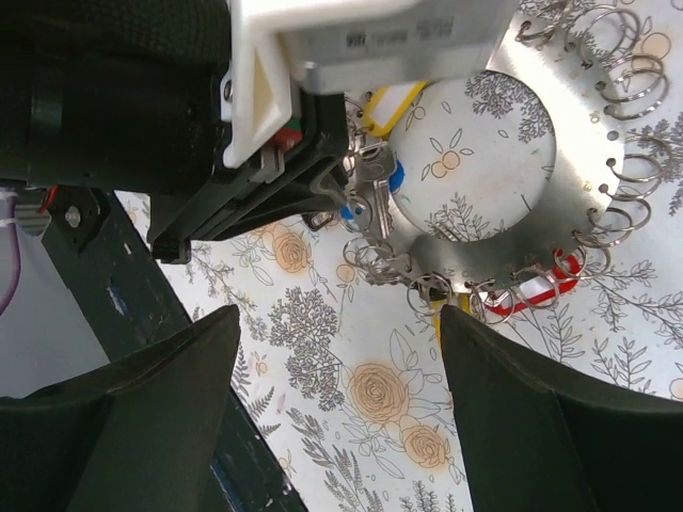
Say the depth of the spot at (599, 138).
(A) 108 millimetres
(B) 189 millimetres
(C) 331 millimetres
(B)
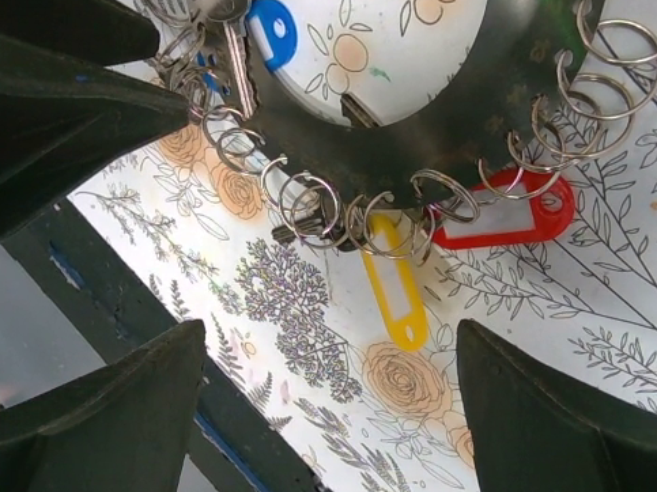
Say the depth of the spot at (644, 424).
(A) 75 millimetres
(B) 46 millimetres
(A)
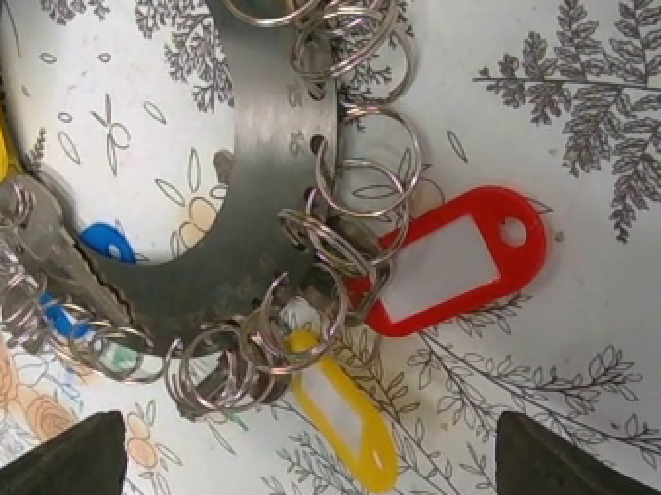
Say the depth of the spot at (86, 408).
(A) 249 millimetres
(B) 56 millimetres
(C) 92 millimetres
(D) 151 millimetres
(A)
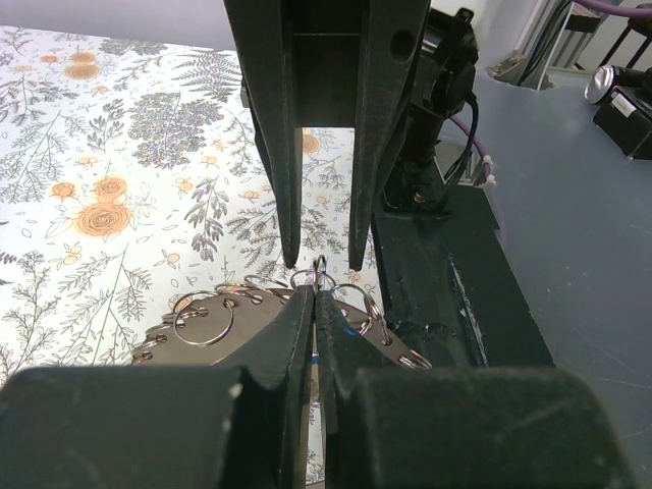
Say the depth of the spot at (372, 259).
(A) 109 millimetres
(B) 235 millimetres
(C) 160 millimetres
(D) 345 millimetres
(D)
